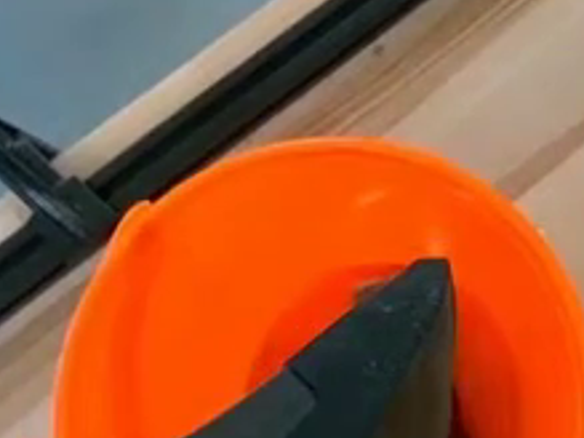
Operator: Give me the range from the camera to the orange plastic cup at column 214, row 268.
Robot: From the viewpoint of this photo, the orange plastic cup at column 214, row 268 is 11.0in away.
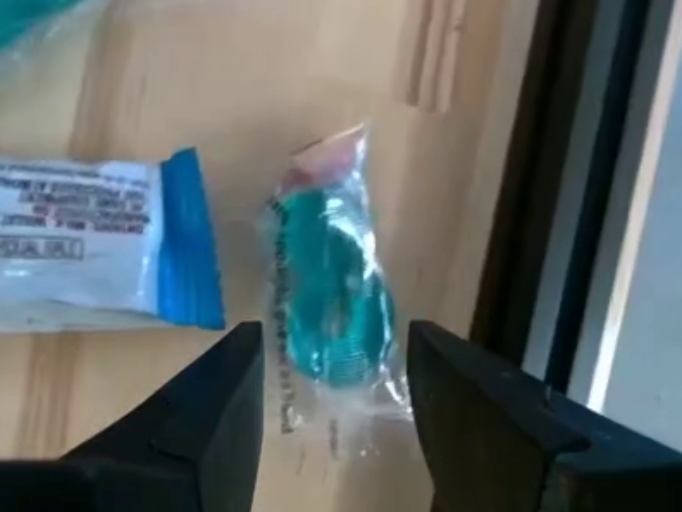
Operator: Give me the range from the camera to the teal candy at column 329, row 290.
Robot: From the viewpoint of this photo, the teal candy at column 329, row 290 is 4.5in away.
